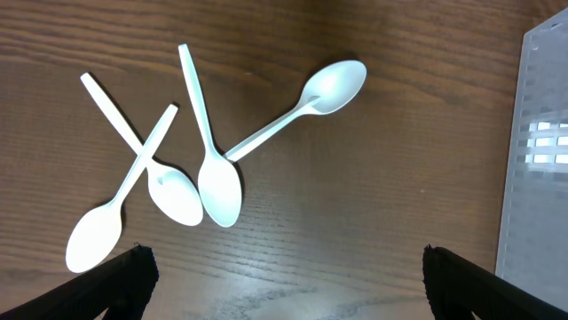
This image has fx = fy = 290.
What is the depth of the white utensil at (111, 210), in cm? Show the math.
Physical size ≈ 16.5 cm
Edge pixels: (72, 270), (174, 116)
Apparent size = sqrt((174 - 72)^2 + (270 - 116)^2) = 185 px
Distance = focal length * physical size / apparent size = 290 * 16.5 / 185 = 25.9 cm
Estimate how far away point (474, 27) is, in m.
0.265
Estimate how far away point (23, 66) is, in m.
0.259
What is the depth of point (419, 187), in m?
0.267
